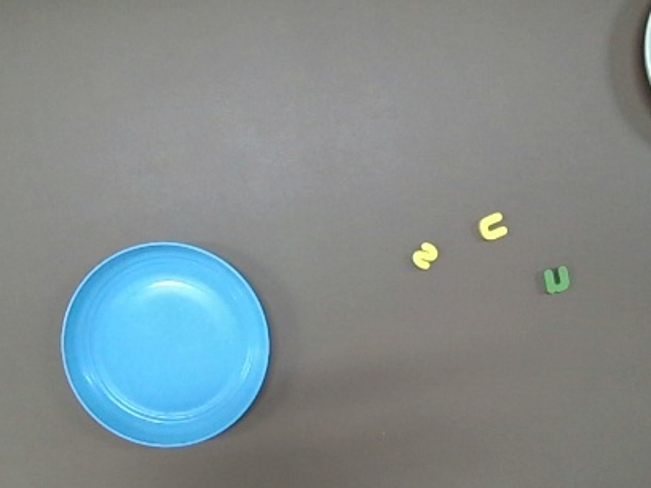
measured depth of the point at column 544, row 337: 24.5 inches.
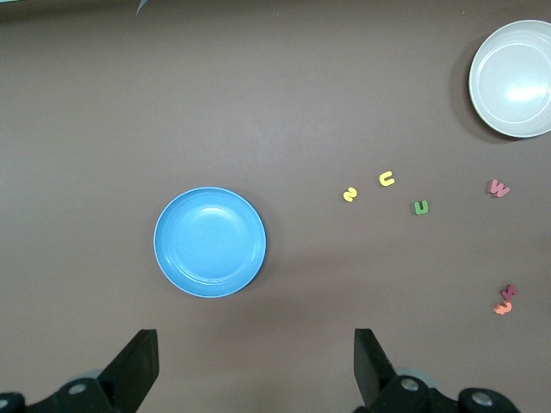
measured depth of the point at column 19, row 72: 23.3 inches.
